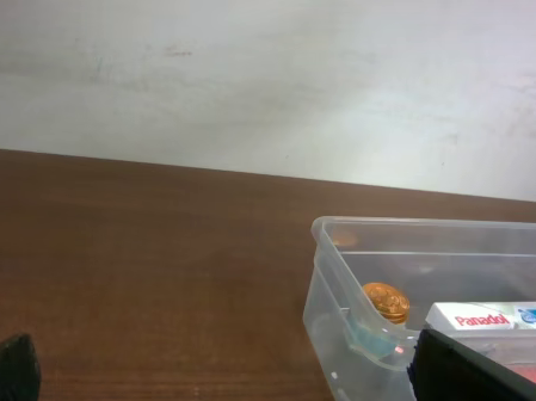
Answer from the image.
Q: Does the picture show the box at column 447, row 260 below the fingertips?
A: no
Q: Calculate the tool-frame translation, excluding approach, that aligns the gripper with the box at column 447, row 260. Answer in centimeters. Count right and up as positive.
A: [20.8, -12.8]
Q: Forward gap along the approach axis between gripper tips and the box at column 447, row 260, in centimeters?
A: 24.1
